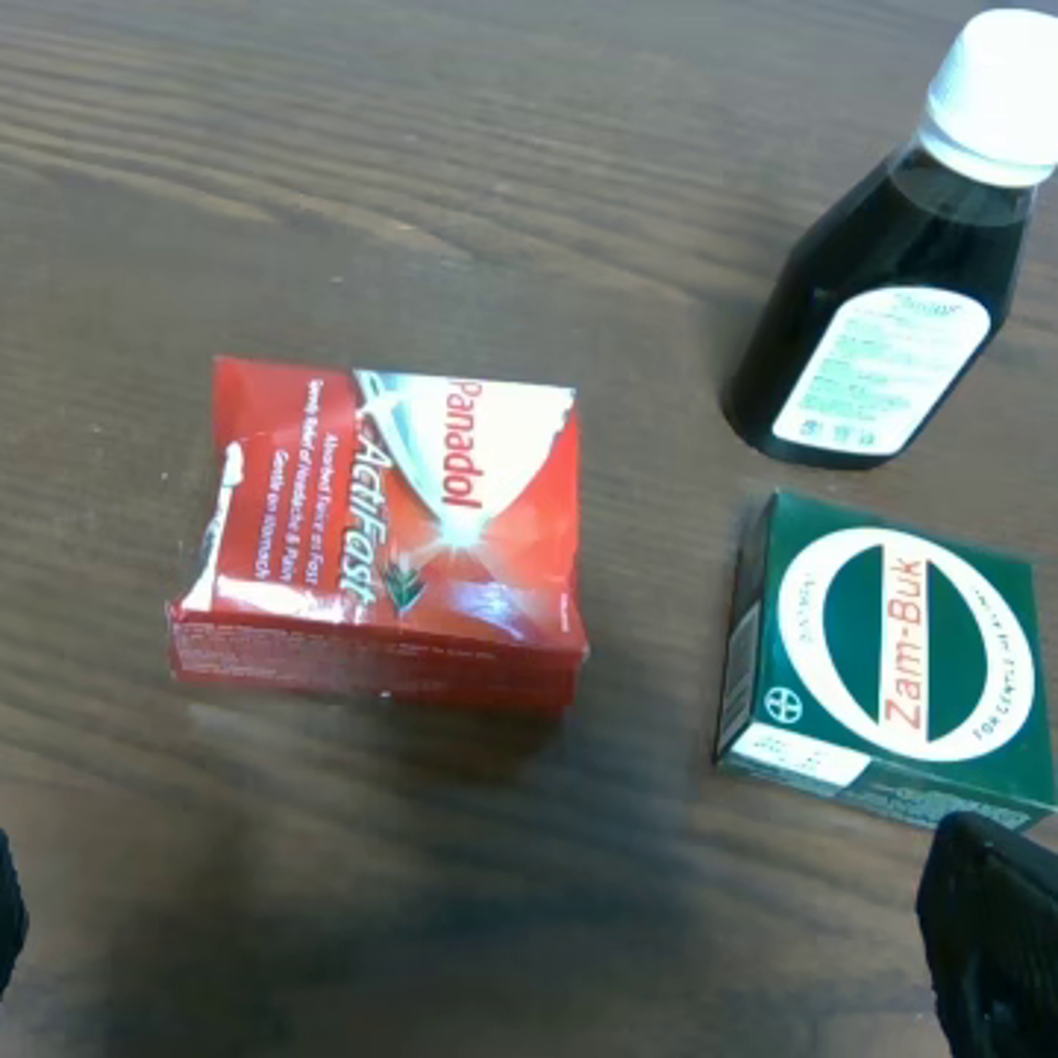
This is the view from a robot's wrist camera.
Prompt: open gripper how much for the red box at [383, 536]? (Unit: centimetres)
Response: 8

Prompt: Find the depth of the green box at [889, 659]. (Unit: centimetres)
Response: 20

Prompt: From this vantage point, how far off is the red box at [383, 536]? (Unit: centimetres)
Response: 20

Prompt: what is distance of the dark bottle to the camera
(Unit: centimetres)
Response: 21

